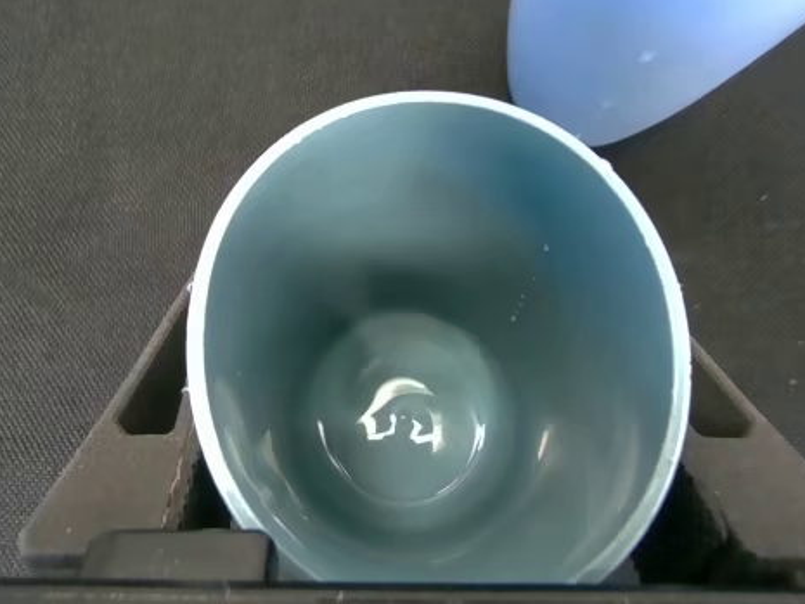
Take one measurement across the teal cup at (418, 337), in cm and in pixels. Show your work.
Actual size: about 7.0 cm
Edges: (187, 337), (688, 337)
Size in the image = 688 - 187 = 501 px
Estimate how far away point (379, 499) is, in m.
0.144
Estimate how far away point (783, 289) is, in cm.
18.6
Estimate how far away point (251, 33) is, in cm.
21.3
